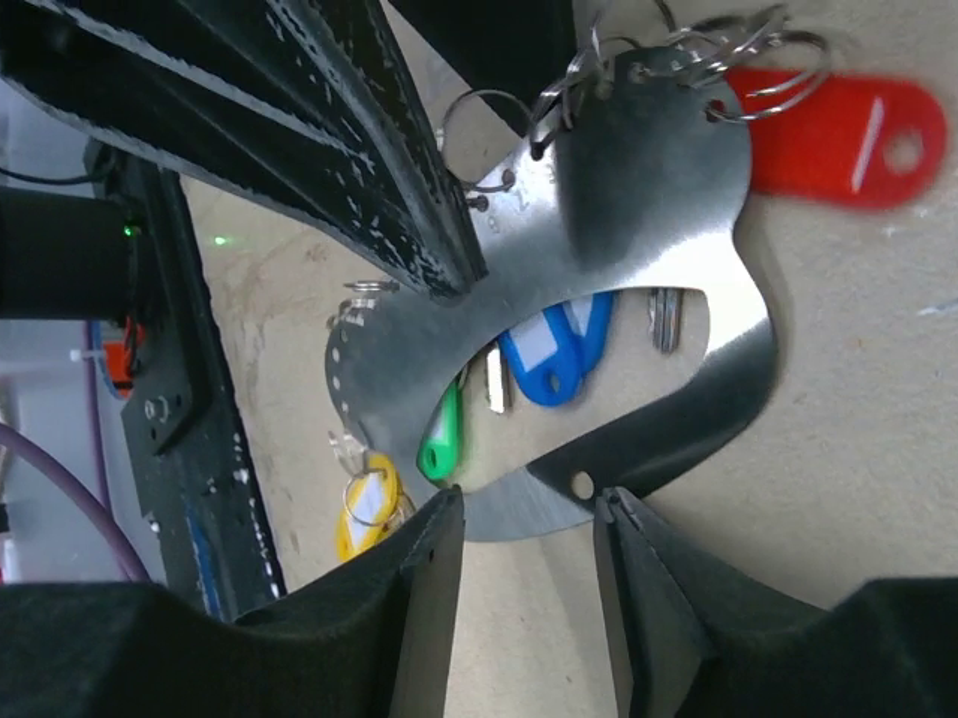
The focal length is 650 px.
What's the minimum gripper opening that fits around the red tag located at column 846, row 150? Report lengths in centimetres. ~3.3 centimetres
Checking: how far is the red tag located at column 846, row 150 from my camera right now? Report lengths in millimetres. ~116 millimetres
